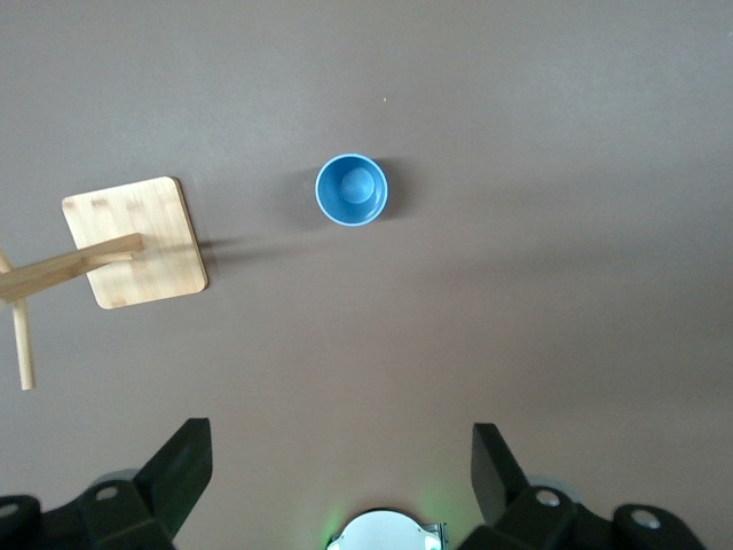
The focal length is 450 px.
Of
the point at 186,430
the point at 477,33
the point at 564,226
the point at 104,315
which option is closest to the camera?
the point at 186,430

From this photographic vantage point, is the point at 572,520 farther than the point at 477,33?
No

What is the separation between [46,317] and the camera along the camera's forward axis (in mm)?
644

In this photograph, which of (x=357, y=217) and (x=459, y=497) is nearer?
(x=357, y=217)

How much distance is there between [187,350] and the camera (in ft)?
2.15

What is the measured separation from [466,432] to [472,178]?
0.38 metres

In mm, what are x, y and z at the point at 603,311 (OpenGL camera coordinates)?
(333, -45, -631)

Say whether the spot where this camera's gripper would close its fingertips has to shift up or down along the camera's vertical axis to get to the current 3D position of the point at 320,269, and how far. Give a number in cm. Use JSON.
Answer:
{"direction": "up", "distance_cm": 7.6}

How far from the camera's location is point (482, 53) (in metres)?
0.55

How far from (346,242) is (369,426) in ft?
0.95

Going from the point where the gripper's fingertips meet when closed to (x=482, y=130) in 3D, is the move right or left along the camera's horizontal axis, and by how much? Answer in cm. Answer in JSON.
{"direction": "right", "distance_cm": 15.5}

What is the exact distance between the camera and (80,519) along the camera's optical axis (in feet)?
0.33

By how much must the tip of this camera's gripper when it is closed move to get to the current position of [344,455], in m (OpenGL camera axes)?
(-0.031, -0.215, -0.535)

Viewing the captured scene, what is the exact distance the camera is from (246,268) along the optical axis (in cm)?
62.1

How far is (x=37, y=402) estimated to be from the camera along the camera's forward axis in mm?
681

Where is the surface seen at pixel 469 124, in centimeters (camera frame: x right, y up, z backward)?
(12.7, 19.9, -56.7)

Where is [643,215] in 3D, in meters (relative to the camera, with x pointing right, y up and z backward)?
(0.369, 0.086, -0.595)

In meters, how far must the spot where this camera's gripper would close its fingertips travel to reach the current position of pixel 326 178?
0.42

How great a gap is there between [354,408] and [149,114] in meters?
0.50

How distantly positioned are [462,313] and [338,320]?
177 mm

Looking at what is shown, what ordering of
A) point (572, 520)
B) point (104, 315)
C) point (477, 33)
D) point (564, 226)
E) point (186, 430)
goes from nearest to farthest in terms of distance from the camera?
point (572, 520) < point (186, 430) < point (477, 33) < point (564, 226) < point (104, 315)

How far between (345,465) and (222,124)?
1.758 feet

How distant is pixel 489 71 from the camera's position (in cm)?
55.0

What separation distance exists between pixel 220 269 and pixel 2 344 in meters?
0.36

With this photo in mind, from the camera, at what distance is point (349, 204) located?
58.8cm

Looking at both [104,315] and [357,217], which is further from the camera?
[104,315]

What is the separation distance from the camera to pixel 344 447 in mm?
696
